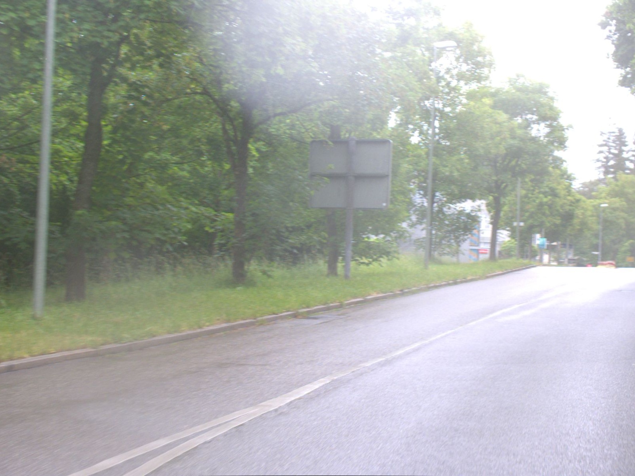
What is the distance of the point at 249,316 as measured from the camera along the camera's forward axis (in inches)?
905

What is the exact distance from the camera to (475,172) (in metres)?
66.7

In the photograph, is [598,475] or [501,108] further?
[501,108]

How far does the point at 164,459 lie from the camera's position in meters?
8.80

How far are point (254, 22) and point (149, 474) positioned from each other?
19.5 meters

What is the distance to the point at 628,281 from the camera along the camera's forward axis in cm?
7778

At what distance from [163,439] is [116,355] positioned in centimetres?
740

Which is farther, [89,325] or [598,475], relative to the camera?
[89,325]

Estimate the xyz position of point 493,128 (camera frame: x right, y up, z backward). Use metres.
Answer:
(8.33, 5.15, -64.53)

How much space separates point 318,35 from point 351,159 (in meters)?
13.0

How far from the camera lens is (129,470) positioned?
8445 mm

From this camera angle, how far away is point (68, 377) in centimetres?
1426

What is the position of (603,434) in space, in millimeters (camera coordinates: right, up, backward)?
(2158, -1471, -10269)

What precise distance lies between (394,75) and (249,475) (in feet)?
96.0

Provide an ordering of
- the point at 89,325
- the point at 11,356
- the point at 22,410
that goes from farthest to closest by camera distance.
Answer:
the point at 89,325 → the point at 11,356 → the point at 22,410

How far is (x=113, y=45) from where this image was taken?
21.5 m

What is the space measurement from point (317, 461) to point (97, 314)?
1232 cm

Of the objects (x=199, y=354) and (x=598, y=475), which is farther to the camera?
(x=199, y=354)

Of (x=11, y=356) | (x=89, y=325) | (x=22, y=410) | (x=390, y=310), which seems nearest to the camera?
(x=22, y=410)

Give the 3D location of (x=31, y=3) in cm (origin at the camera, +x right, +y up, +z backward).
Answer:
(-460, 375, -2183)

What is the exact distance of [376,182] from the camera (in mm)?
39313

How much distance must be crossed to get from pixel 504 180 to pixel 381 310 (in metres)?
36.9

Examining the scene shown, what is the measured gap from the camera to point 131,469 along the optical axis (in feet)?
28.2
